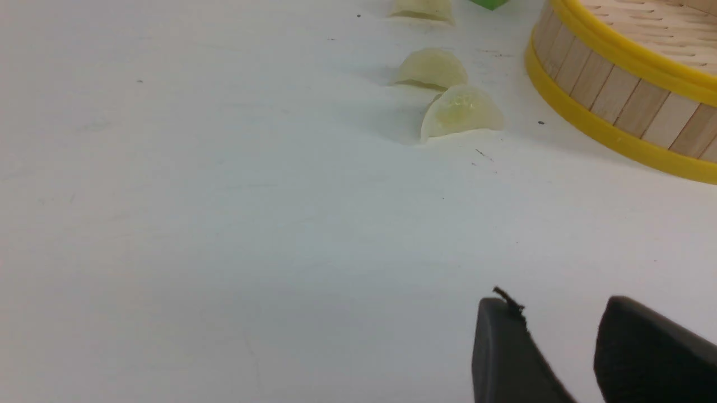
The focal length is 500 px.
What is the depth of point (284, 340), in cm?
22.8
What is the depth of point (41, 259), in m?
0.246
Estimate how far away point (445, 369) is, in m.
0.226
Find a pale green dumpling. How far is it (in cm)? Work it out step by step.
Pixel: (464, 111)
Opposite edges: (455, 86), (462, 131)
Size in pixels = √((462 - 455)² + (131 - 86)²) = 46 px
Actual size ≈ 3.1 cm
Depth = focal length × actual size / size in pixels = 500 × 3.1 / 46 = 33.7 cm
